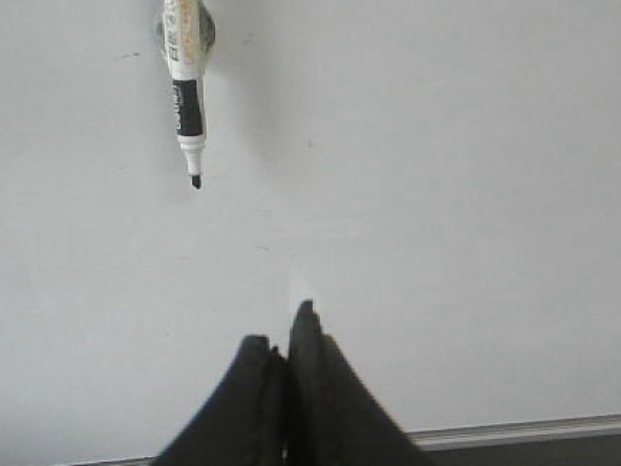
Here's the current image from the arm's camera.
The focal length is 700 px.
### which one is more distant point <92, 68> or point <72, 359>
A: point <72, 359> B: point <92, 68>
A

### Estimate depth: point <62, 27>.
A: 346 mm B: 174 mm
A

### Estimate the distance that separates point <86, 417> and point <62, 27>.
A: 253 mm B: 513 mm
A

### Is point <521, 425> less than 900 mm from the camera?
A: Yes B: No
A

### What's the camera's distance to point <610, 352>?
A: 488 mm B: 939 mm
A

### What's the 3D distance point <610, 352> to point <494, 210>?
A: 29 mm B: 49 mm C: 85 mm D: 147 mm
D

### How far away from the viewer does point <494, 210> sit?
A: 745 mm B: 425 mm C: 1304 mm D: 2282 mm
B

